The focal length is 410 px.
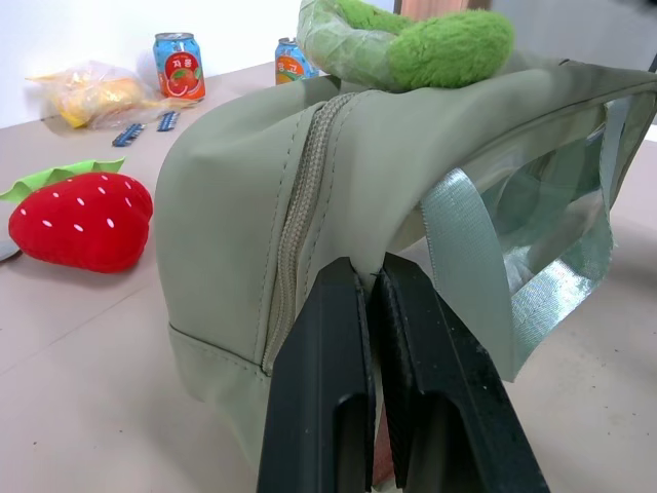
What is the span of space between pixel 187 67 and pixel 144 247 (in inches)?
14.51

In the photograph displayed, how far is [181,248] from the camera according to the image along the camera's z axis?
0.131 meters

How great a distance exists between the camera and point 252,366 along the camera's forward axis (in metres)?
0.130

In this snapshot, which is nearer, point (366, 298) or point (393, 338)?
point (393, 338)

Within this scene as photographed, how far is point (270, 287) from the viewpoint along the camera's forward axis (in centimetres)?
11.8

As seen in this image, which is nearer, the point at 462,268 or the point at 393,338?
the point at 393,338

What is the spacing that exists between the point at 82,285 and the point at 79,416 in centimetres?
10.3

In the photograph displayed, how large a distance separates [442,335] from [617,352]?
0.243m

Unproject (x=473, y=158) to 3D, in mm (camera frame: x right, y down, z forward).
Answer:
(40, -24, 110)

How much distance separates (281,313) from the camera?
11.9 centimetres

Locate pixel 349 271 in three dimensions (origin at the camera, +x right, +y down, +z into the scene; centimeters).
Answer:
(0.4, 0.6, 9.1)

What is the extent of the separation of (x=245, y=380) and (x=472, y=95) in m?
0.112

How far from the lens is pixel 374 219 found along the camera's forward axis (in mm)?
96

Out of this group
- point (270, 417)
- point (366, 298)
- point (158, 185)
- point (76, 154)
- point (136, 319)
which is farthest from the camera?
point (76, 154)

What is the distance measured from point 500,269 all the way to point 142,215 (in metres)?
0.254

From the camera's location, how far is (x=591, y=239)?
0.190m

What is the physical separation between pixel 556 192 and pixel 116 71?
53.7cm

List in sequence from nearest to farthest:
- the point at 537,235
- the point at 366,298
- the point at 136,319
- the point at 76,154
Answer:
the point at 366,298 → the point at 537,235 → the point at 136,319 → the point at 76,154

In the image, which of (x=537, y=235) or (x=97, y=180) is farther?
(x=97, y=180)

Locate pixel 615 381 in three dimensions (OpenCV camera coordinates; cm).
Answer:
(16.3, 7.9, 22.7)

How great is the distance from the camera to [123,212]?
0.889 feet

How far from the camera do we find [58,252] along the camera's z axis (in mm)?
257

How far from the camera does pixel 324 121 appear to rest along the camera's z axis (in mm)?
109
